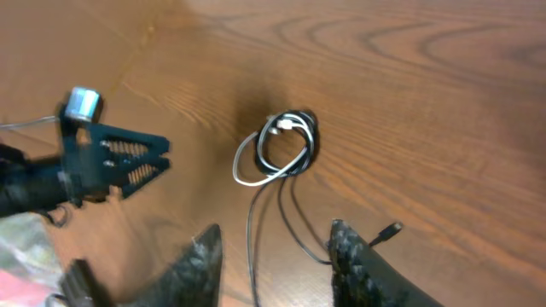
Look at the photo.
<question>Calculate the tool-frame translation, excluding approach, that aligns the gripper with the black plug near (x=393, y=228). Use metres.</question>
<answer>Right 0.145m, down 0.147m</answer>
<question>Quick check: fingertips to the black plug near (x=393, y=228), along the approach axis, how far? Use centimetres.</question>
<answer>18.9cm</answer>
